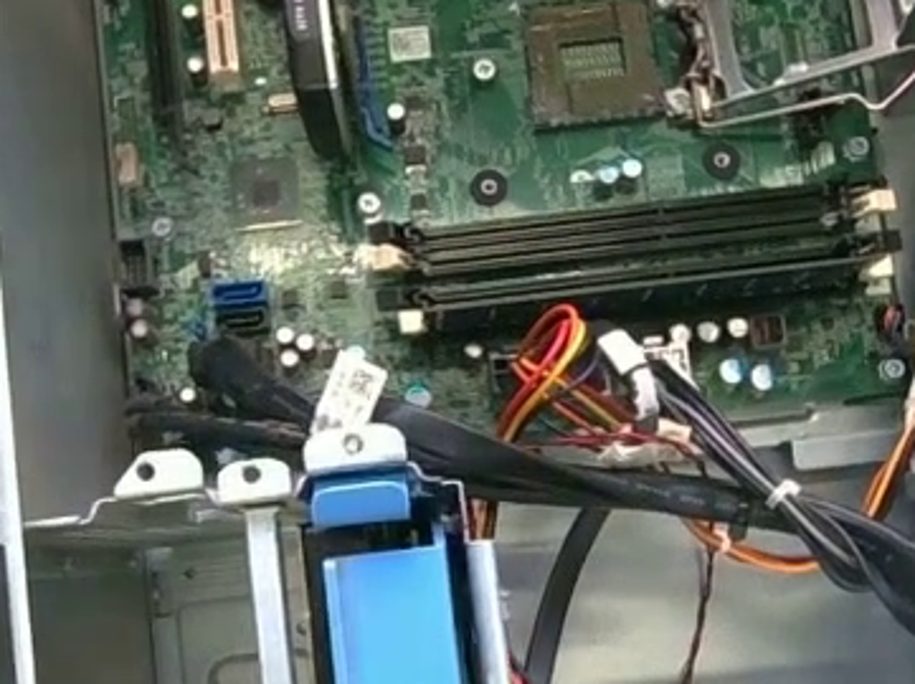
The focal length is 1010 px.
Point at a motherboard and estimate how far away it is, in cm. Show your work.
Location: (424, 95)
Edges: (110, 139), (875, 139)
Apparent size = 875 − 110 = 765 px
Physical size ≈ 24.6 cm
Depth = focal length × physical size ÷ apparent size = 1010 × 24.6 ÷ 765 = 32.5 cm
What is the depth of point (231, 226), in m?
0.321
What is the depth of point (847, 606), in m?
0.326
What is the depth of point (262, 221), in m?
0.321
